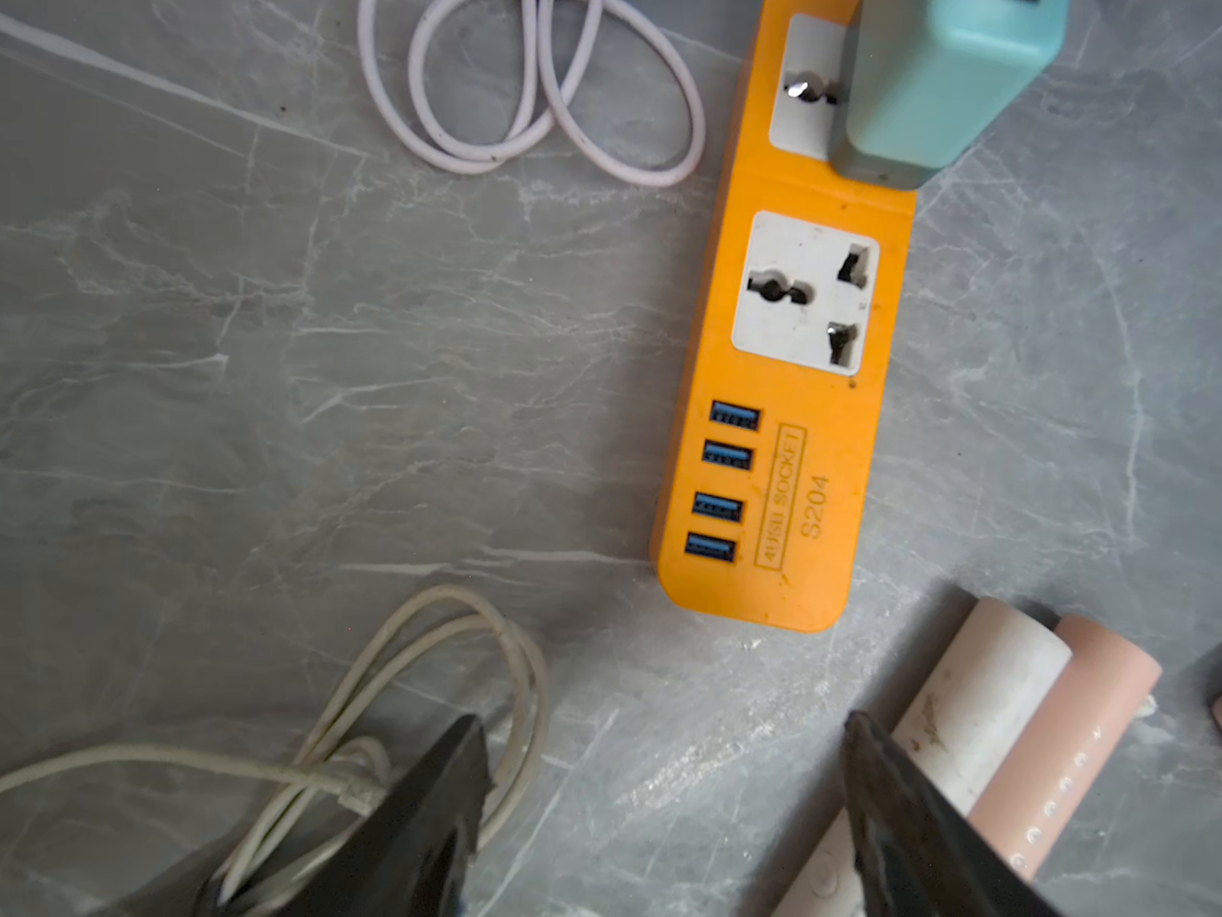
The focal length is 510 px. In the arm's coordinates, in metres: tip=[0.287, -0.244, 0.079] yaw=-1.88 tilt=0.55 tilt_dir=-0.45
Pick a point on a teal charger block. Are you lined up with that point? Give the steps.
Teal charger block: at (942, 79)
Going straight down, the gripper lands at: (650, 645)
Error right in the image ≈ 0.050 m
Error up in the image ≈ 0.113 m
Image right, in the arm's axes = (cos(yaw), sin(yaw)) = (cos(-1.88), sin(-1.88)) = (-0.304, -0.953)
Image up, in the arm's axes = (-sin(yaw), cos(yaw)) = (0.953, -0.304)
Move = error right * image right + error up * image up = 0.050 * (-0.304, -0.953) + 0.113 * (0.953, -0.304) = (0.092, -0.082) m
Target = tip + move = (0.287, -0.244) + (0.092, -0.082) = (0.379, -0.326) m
Distance to move = sqrt(0.092^2 + (-0.082)^2) = 0.123 m
Lined up (within 0.02 m)? 0.123 >= 0.02, so no
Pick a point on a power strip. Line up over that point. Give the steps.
Power strip: at (790, 493)
Going straight down, the gripper lands at: (650, 645)
Error right in the image ≈ 0.033 m
Error up in the image ≈ 0.042 m
Image right, in the arm's axes = (cos(yaw), sin(yaw)) = (cos(-1.88), sin(-1.88)) = (-0.304, -0.953)
Image up, in the arm's axes = (-sin(yaw), cos(yaw)) = (0.953, -0.304)
Move = error right * image right + error up * image up = 0.033 * (-0.304, -0.953) + 0.042 * (0.953, -0.304) = (0.030, -0.044) m
Target = tip + move = (0.287, -0.244) + (0.030, -0.044) = (0.317, -0.288) m
Distance to move = sqrt(0.030^2 + (-0.044)^2) = 0.053 m
Lined up to begin with (within 0.02 m)? 0.053 >= 0.02, so no
